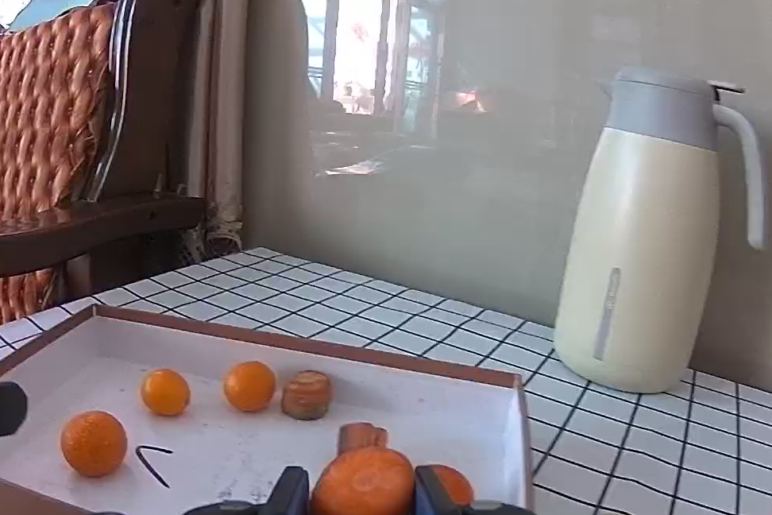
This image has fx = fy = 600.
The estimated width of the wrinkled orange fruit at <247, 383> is 3.6 cm.
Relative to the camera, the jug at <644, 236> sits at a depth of 43.9 cm.
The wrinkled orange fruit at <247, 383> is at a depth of 40.2 cm.
